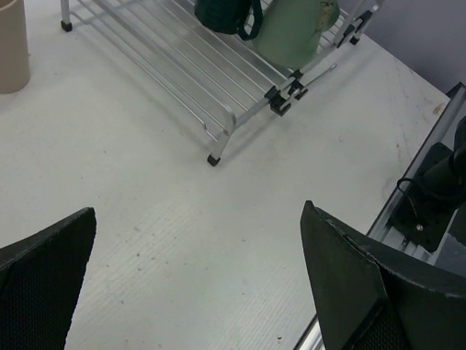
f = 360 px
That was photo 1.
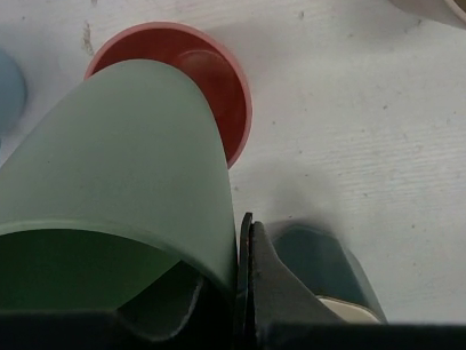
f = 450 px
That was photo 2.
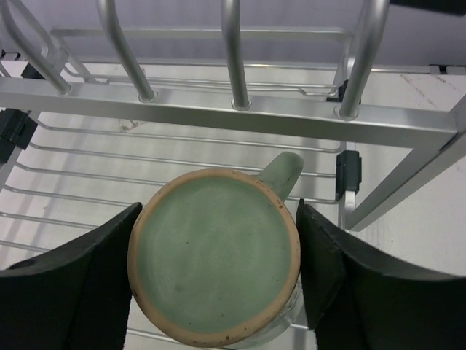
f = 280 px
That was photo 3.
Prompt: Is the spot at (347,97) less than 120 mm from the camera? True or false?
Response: true

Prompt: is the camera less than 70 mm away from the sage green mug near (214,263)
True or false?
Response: false

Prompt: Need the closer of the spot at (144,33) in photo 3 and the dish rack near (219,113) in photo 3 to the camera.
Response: dish rack near (219,113) in photo 3

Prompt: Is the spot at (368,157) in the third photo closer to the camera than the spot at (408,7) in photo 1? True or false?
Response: true

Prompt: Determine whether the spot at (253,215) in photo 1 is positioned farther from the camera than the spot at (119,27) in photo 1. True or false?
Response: false

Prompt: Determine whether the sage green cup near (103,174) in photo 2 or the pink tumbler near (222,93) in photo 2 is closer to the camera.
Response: sage green cup

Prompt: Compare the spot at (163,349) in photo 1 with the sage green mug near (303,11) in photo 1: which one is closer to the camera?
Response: spot at (163,349) in photo 1

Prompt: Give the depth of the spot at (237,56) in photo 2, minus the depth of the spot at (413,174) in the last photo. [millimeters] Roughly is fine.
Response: 202

